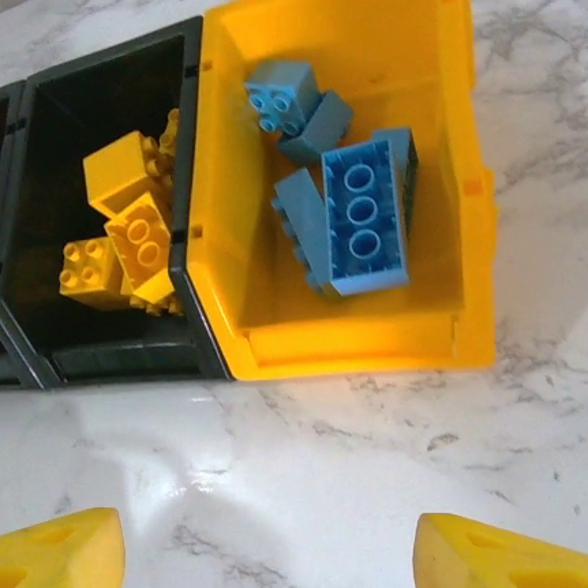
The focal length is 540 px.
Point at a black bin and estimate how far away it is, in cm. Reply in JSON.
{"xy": [82, 103], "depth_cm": 32.0}
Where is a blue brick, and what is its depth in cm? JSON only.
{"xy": [362, 191], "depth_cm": 23.3}
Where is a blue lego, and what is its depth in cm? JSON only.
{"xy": [283, 87], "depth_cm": 27.0}
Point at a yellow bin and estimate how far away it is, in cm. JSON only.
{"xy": [394, 57], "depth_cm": 27.6}
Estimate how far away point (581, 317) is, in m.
0.239
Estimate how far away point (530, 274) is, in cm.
25.2
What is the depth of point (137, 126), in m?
0.339
